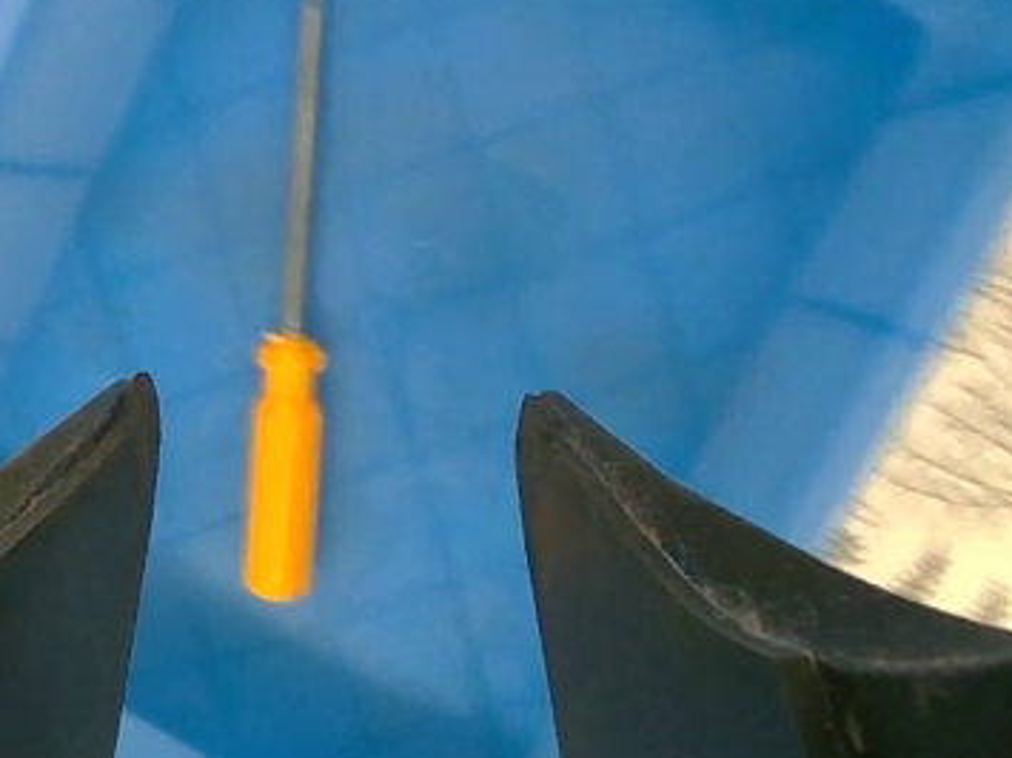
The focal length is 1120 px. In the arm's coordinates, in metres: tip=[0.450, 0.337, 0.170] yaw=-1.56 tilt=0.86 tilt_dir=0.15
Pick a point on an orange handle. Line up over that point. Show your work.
Orange handle: pixel (289, 417)
Spot straight below the gripper: (435, 334)
Error right in the image ≈ -0.036 m
Error up in the image ≈ -0.021 m
Image right, in the arm's axes = (cos(yaw), sin(yaw)) = (cos(-1.56), sin(-1.56)) = (0.011, -1.000)
Image up, in the arm's axes = (-sin(yaw), cos(yaw)) = (1.000, 0.011)
Move = error right * image right + error up * image up = -0.036 * (0.011, -1.000) + (-0.021) * (1.000, 0.011) = (-0.021, 0.036) m
Goal = tip + move = (0.450, 0.337) + (-0.021, 0.036) = (0.429, 0.373) m
Distance to move = sqrt((-0.021)^2 + 0.036^2) = 0.042 m
Lined up before moving (within 0.02 m)? 0.042 >= 0.02, so no
